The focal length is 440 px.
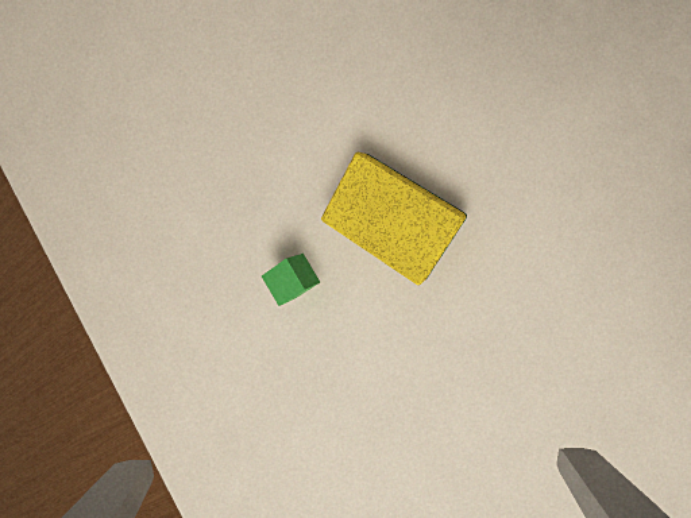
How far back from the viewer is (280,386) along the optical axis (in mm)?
442

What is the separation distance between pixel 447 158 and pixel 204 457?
0.418m

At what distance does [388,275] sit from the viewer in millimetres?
380

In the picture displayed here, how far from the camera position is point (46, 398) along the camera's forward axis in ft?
5.474

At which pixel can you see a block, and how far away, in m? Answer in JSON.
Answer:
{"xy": [290, 278], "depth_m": 0.381}

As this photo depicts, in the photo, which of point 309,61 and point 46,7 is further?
point 46,7

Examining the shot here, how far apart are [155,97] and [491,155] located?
0.337 metres

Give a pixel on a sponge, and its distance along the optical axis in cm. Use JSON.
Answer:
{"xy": [393, 217], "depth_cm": 34.6}

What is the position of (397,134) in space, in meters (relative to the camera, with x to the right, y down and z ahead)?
(0.043, -0.102, 0.359)

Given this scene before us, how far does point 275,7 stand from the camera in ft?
1.255

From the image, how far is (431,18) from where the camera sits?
33.6cm

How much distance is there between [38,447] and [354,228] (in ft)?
6.558

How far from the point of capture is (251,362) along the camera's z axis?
0.451 metres

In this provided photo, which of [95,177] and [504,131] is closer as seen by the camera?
[504,131]

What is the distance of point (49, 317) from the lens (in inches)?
62.57

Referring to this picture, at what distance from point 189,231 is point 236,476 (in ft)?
0.900

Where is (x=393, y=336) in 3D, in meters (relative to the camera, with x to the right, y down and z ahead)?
(0.042, 0.069, 0.387)

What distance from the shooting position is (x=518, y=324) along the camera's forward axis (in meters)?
0.345

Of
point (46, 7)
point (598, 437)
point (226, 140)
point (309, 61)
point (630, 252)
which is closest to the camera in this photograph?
point (630, 252)
